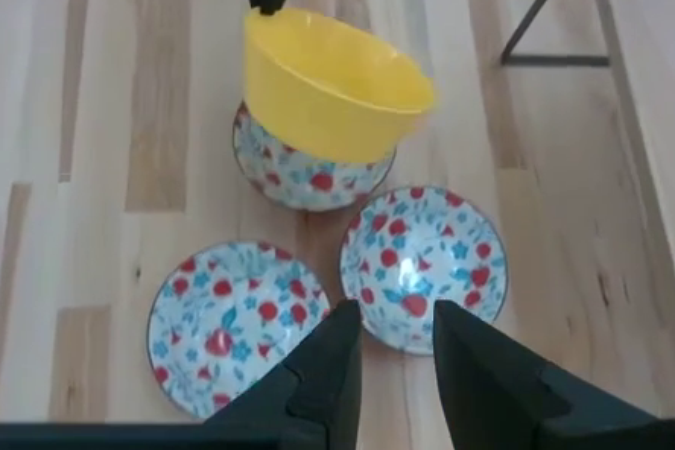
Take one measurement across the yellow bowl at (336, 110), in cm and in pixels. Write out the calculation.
True size: about 9.9 cm
Opposite edges: (245, 54), (416, 126)
Apparent size = sqrt((416 - 245)^2 + (126 - 54)^2) = 186 px
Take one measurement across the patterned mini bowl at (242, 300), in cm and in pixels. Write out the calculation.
True size: about 11.6 cm
Opposite edges: (155, 379), (293, 257)
Apparent size = sqrt((293 - 155)^2 + (379 - 257)^2) = 184 px
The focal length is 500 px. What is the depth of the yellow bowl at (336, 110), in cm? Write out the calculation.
Depth = focal length * true size / apparent size = 500 * 9.9 / 186 = 26.6 cm
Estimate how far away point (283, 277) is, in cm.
35.4
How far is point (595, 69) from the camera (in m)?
0.477
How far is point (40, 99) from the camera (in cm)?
40.6
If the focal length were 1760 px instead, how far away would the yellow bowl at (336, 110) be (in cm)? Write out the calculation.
Depth = focal length * true size / apparent size = 1760 * 9.9 / 186 = 93.7 cm
